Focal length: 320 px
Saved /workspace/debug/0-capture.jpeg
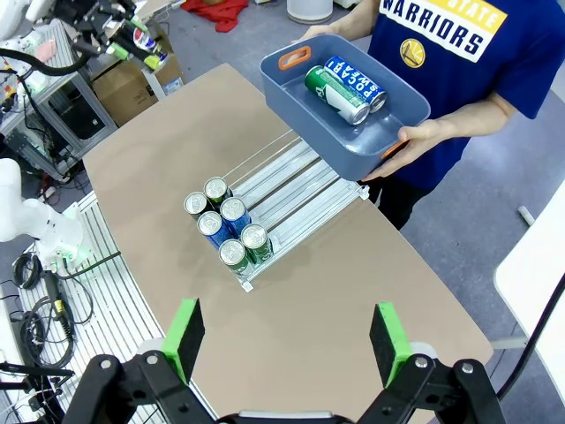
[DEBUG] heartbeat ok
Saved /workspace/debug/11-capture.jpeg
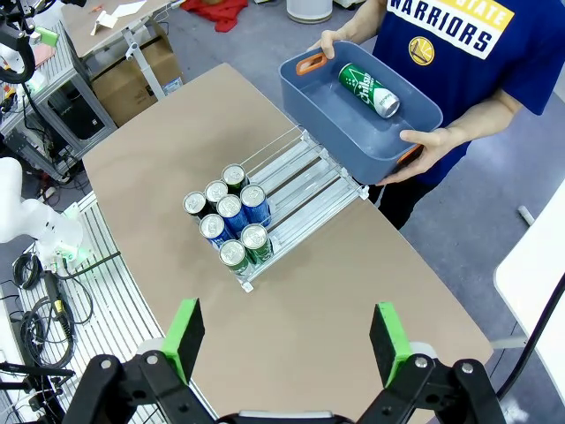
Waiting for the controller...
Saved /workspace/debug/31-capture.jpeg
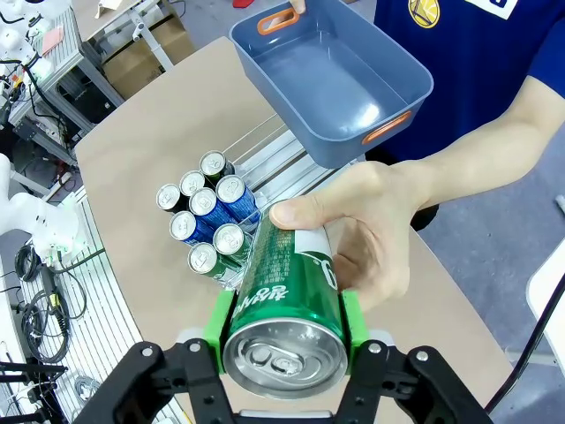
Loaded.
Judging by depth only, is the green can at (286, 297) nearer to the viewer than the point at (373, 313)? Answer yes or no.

Yes.

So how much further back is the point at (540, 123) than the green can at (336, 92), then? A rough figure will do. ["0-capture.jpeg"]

53 in.

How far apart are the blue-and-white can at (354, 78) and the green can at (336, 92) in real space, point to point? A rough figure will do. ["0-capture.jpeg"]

2 in.

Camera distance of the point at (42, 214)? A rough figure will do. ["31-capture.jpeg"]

30 in.

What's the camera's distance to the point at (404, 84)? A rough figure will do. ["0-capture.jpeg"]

20 in.

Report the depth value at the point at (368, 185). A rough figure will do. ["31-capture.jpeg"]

8 in.

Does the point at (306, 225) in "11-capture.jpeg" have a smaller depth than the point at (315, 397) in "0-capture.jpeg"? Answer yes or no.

No.

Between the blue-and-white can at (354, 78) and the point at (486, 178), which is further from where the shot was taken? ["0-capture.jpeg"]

The point at (486, 178).

